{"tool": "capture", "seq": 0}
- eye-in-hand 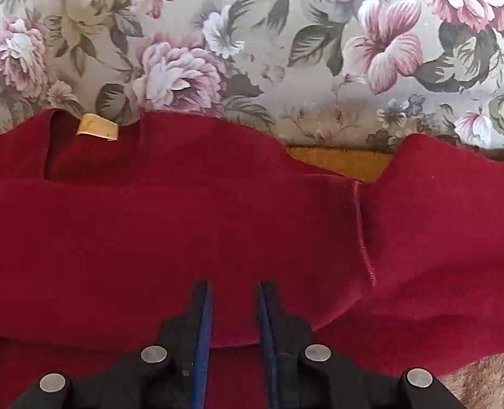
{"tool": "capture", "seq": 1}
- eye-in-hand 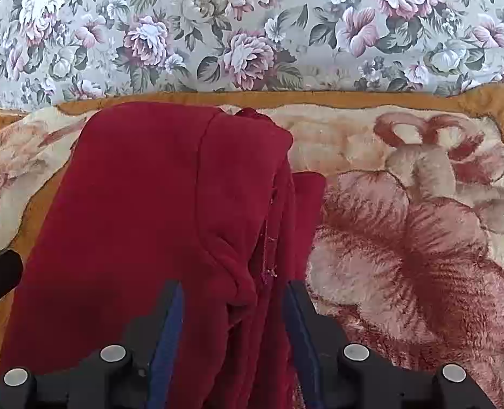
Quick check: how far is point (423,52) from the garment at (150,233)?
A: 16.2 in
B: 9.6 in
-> A: 16.2 in
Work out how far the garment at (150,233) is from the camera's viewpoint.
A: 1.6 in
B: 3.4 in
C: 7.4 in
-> C: 7.4 in
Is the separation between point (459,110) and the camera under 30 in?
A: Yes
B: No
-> A: Yes
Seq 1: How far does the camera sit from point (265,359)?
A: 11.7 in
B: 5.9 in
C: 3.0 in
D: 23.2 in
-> B: 5.9 in
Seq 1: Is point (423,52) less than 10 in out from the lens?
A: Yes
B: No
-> B: No
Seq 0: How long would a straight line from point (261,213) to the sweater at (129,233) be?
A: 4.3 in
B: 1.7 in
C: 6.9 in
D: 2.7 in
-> D: 2.7 in
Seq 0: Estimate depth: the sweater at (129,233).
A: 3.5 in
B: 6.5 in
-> B: 6.5 in
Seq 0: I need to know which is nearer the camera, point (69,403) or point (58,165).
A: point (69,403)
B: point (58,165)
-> A: point (69,403)
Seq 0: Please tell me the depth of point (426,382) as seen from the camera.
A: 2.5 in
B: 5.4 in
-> A: 2.5 in
